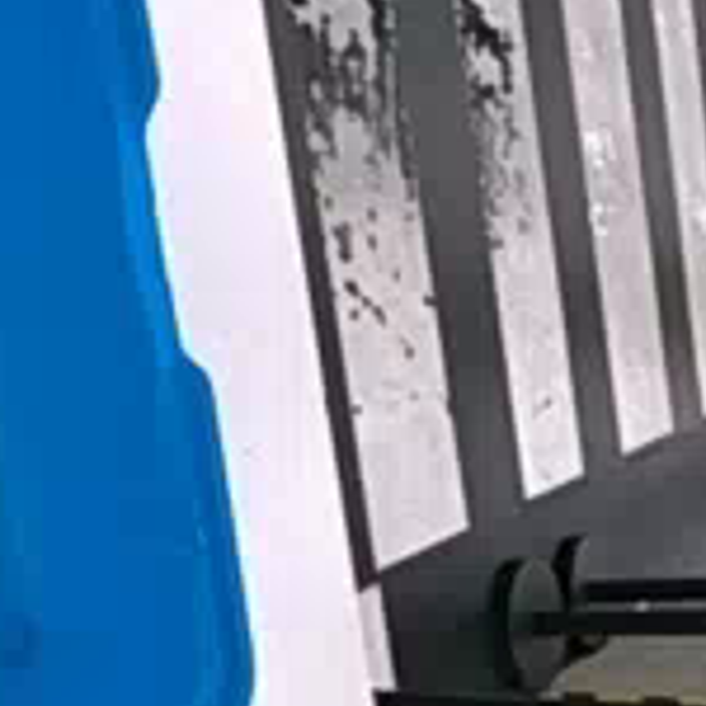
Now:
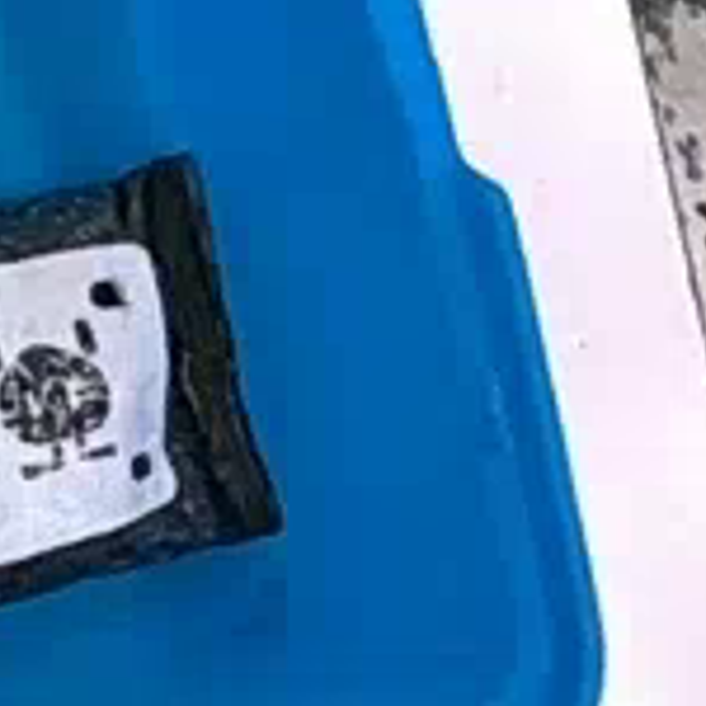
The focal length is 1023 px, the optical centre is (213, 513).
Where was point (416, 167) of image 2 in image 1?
[151, 349]
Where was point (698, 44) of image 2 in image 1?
[355, 146]
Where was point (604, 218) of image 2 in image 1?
[267, 353]
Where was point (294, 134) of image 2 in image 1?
[68, 310]
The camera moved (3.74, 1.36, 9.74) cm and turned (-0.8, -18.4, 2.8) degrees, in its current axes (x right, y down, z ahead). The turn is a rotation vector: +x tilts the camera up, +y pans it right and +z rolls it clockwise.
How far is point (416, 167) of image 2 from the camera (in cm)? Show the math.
In image 1: (151, 349)
Lens distortion: small
With the camera's turn undone = (151, 349) rotated by (0.8, 18.4, -2.8) degrees = (477, 324)
Disparity in y = 324 - 167 = 157 px
Pixels from centre = 324 - 513 = -189 px
Depth = (focal length * move down - pixels from centre * move ahead) / disparity = (1023 * 1.36 - (-189) * 9.74) / 157 = (1391.28 - (-1840.86)) / 157 = 3232.14 / 157 = 20.6 cm
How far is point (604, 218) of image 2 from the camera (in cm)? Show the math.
In image 1: (267, 353)
Lens distortion: small
With the camera's turn undone = (267, 353) rotated by (0.8, 18.4, -2.8) degrees = (606, 315)
Disparity in y = 315 - 218 = 97 px
Pixels from centre = 315 - 513 = -198 px
Depth = (focal length * move down - pixels from centre * move ahead) / disparity = (1023 * 1.36 - (-198) * 9.74) / 97 = (1391.28 - (-1928.52)) / 97 = 3319.8 / 97 = 34.2 cm
